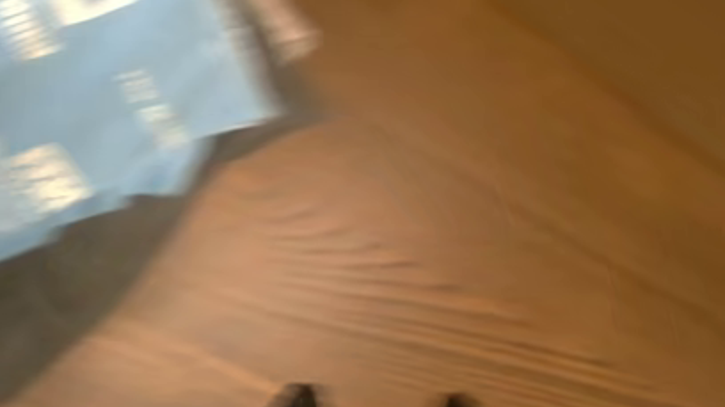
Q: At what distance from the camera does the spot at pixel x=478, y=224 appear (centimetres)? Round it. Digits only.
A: 49
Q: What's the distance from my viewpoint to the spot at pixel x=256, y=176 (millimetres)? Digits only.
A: 415
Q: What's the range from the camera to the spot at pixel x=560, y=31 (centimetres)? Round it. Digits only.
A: 52
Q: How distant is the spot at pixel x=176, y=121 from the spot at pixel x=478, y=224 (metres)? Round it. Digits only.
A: 0.28
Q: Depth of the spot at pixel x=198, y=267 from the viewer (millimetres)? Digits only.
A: 394
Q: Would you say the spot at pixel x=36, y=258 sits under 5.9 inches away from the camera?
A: nope
